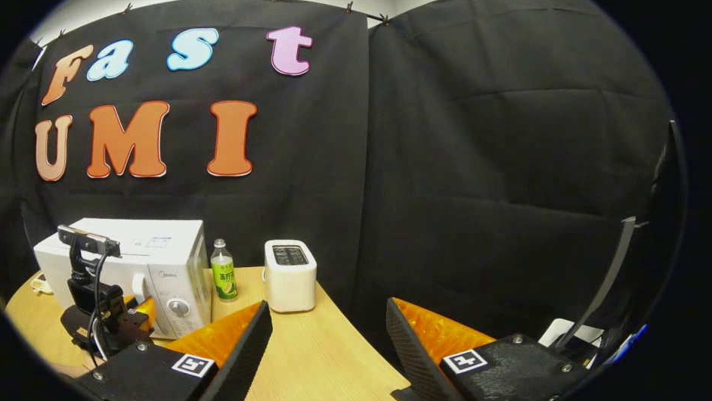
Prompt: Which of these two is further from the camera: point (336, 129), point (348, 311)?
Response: Point (348, 311), it's more distant.

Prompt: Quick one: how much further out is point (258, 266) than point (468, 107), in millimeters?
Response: By about 134 mm.

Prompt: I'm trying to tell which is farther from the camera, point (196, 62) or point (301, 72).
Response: Point (301, 72) is further away.

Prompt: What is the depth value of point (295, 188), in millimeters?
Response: 934 mm, roughly.

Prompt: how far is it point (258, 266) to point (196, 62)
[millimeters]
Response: roughly 946 mm

